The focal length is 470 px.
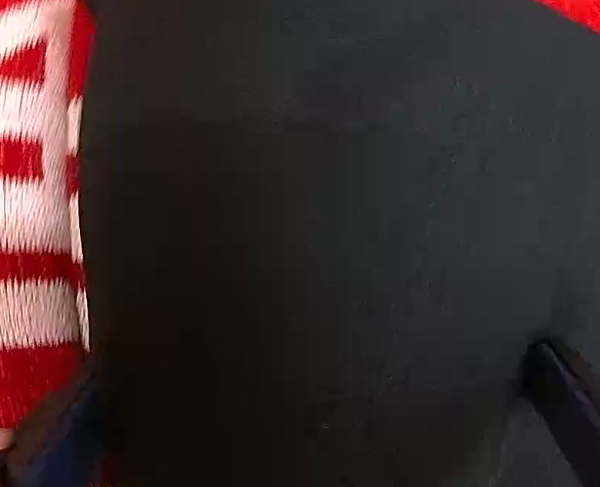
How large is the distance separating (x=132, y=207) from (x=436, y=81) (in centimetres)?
7.9

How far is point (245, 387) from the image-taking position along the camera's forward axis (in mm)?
97

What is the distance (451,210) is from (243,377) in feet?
0.20

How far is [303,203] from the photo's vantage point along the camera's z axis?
0.330 feet

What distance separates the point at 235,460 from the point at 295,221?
0.05 m

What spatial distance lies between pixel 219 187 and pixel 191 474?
0.06 metres

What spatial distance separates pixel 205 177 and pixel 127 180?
0.02m

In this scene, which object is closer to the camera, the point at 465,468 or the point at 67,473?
the point at 67,473

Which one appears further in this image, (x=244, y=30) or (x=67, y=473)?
(x=244, y=30)

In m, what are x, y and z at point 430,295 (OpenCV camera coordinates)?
(0.030, 0.012, 0.107)

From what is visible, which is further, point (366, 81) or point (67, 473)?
point (366, 81)

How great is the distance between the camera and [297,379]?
0.325ft

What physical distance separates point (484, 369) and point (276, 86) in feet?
0.28

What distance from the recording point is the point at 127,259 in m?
0.10

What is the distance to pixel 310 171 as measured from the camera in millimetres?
101

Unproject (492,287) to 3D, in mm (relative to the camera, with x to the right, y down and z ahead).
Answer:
(48, 12, 113)

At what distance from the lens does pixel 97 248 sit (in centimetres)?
9.8

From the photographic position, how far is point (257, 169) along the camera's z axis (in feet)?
0.32

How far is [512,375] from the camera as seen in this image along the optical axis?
4.46 inches

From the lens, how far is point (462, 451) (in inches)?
4.29

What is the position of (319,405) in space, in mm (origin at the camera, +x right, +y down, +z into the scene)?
(4, 36, 100)
